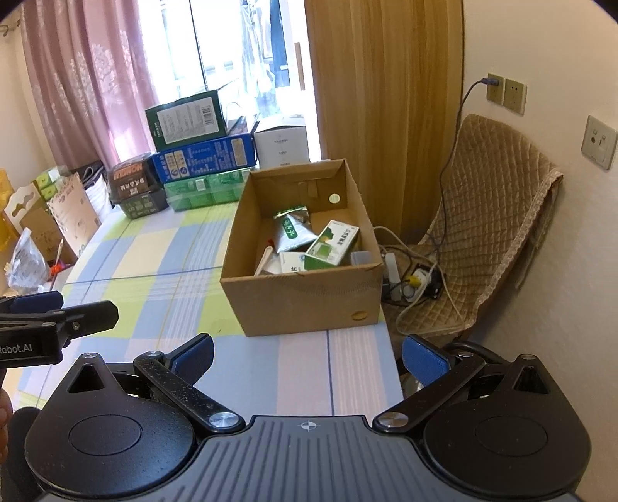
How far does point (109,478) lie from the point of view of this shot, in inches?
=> 1.3 in
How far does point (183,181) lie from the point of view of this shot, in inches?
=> 27.6 in
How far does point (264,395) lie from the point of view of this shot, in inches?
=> 14.7 in
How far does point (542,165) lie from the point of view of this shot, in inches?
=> 17.4 in
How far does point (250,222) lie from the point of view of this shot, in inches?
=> 22.0 in
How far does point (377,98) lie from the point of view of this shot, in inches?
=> 29.8 in
